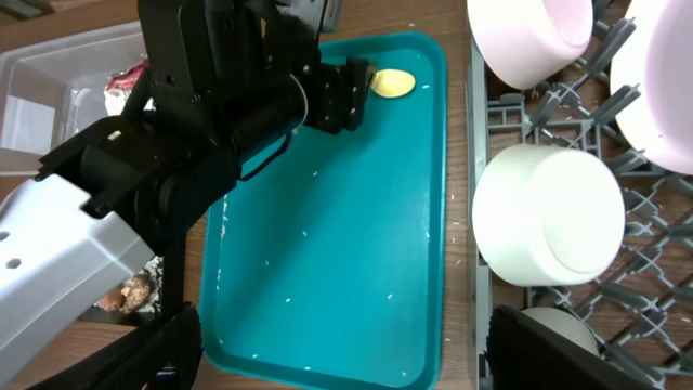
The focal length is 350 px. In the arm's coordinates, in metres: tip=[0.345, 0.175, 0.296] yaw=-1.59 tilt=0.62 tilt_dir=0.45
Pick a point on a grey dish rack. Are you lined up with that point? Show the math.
Grey dish rack: at (657, 231)
Where the gripper would land if lowered vertically: (429, 257)
Error right in the image ≈ 0.203 m
Error up in the image ≈ 0.029 m
Image right, in the arm's axes = (cos(yaw), sin(yaw)) = (cos(-1.59), sin(-1.59)) = (-0.019, -1.000)
Image up, in the arm's axes = (-sin(yaw), cos(yaw)) = (1.000, -0.019)
Move = error right * image right + error up * image up = 0.203 * (-0.019, -1.000) + 0.029 * (1.000, -0.019) = (0.025, -0.204) m
Goal = tip + move = (0.345, 0.175) + (0.025, -0.204) = (0.370, -0.029) m
Distance to move = sqrt(0.025^2 + (-0.204)^2) = 0.206 m
Lined up (within 0.02 m)? 0.206 >= 0.02, so no
